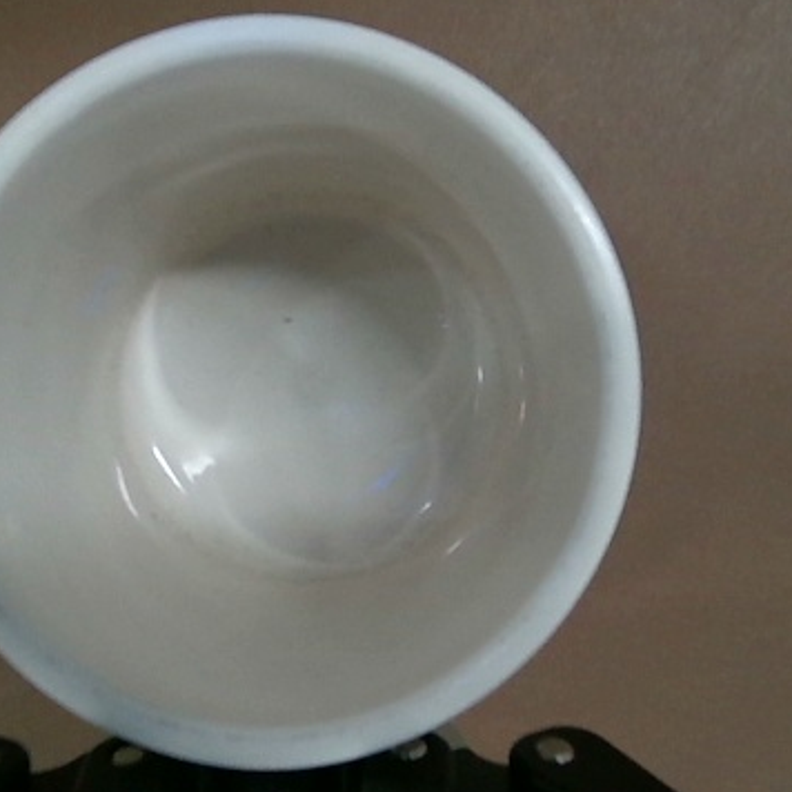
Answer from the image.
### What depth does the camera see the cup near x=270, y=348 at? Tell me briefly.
The cup near x=270, y=348 lies at roughly 18.4 cm from the camera.

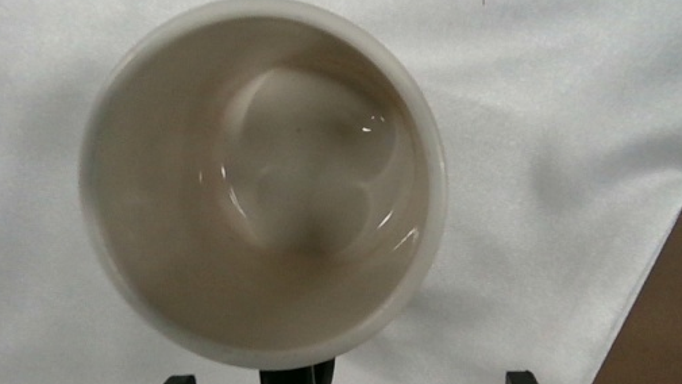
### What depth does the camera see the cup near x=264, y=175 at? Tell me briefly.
The cup near x=264, y=175 lies at roughly 21.3 cm from the camera.

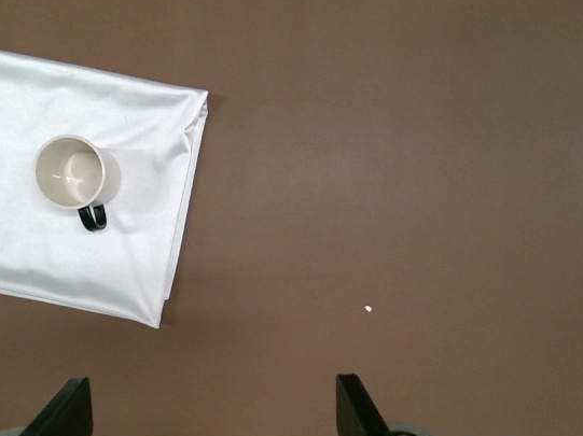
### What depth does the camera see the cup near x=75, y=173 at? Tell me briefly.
The cup near x=75, y=173 lies at roughly 61.3 cm from the camera.

